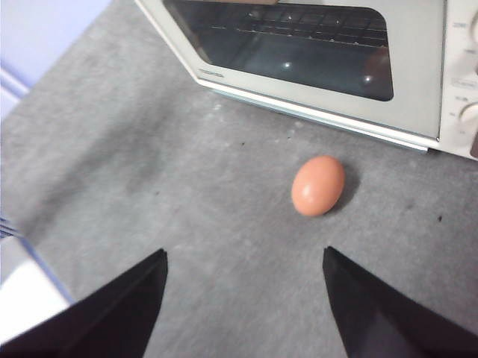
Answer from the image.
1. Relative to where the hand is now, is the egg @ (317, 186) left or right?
right
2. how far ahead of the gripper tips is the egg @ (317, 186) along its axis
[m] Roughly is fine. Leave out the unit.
0.17
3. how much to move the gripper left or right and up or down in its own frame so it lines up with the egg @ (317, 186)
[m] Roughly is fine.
right 0.06 and down 0.04
